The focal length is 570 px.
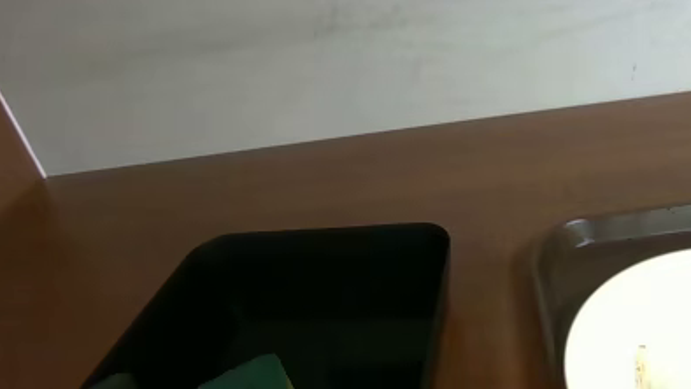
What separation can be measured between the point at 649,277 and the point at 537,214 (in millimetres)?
128

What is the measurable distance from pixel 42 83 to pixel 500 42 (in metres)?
0.507

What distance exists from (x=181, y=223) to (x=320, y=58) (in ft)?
0.708

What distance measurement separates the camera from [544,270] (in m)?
0.362

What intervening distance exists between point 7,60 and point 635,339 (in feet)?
2.275

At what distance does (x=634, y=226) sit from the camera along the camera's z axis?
14.62 inches

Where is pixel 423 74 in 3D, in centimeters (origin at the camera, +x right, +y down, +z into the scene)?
(8.3, -12.5, 59.1)

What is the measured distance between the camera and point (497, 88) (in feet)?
1.913

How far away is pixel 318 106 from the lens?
0.634 metres

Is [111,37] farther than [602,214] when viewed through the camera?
Yes

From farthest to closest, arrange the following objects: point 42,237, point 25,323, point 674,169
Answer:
point 42,237, point 25,323, point 674,169

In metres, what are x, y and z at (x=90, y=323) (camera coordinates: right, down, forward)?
(-0.188, 0.097, 0.454)

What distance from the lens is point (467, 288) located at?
0.371 m

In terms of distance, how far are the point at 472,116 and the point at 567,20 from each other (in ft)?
0.450

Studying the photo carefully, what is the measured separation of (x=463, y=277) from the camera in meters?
0.383

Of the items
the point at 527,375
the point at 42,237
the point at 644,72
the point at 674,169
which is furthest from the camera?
the point at 42,237

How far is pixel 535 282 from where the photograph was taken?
0.349 m

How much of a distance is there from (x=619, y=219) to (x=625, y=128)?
17.6cm

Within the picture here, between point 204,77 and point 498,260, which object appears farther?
point 204,77

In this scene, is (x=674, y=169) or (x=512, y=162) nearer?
(x=674, y=169)

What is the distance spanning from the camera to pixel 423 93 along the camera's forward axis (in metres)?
0.602

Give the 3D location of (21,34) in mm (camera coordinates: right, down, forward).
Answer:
(-342, -172, 663)

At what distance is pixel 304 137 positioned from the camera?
2.154ft
